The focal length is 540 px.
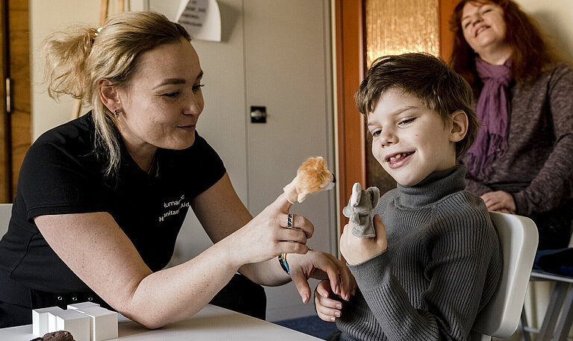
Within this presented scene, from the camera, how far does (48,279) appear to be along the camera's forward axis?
122 centimetres

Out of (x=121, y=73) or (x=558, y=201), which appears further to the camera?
(x=558, y=201)

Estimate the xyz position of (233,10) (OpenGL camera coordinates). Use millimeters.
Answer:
(-315, 946, -3184)

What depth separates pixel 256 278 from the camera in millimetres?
1391

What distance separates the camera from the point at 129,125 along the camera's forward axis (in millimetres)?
1308

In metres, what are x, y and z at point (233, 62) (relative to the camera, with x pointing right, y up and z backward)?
(-0.31, 0.64, -3.19)

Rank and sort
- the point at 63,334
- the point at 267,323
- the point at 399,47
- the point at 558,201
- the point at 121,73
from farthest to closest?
the point at 399,47, the point at 558,201, the point at 121,73, the point at 267,323, the point at 63,334

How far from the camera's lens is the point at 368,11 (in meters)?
3.28

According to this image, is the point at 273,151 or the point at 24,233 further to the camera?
the point at 273,151

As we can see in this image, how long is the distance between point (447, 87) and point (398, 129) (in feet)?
0.44

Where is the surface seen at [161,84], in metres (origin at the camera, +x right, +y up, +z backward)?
(-0.29, 0.20, -1.24)

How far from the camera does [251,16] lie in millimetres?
3250

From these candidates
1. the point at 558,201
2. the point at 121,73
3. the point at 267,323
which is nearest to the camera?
the point at 267,323

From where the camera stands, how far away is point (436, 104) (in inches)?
42.1

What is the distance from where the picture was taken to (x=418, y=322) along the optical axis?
875 mm

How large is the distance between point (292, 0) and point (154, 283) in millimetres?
2725

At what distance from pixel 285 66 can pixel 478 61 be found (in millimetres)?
1336

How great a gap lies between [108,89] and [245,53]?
2005 millimetres

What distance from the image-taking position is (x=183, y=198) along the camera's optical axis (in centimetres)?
142

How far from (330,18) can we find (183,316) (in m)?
2.92

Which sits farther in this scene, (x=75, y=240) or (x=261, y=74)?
(x=261, y=74)

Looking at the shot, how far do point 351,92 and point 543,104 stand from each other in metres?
1.44

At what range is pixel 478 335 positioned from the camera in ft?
3.21
